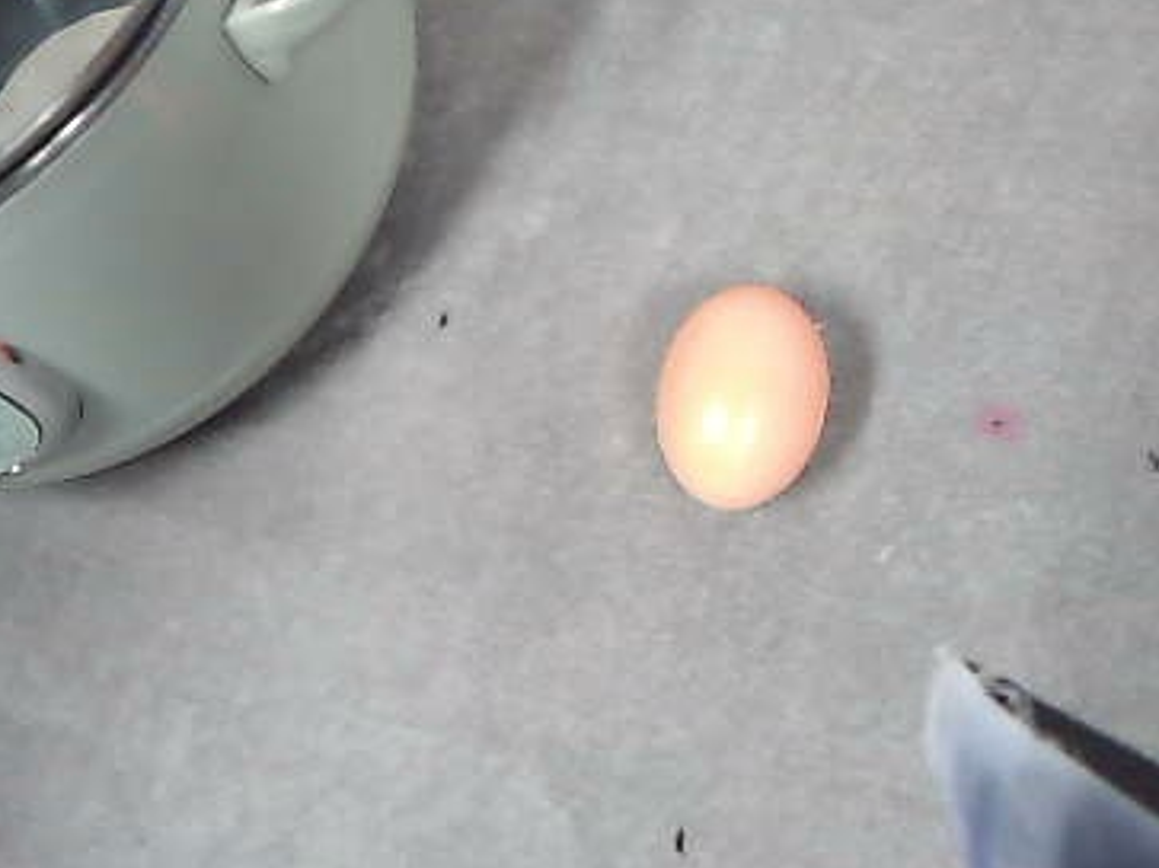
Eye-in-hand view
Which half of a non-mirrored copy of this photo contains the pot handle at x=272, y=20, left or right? left
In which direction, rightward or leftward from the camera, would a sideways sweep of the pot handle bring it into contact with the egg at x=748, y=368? rightward
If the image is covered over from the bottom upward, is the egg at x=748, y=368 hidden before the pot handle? yes
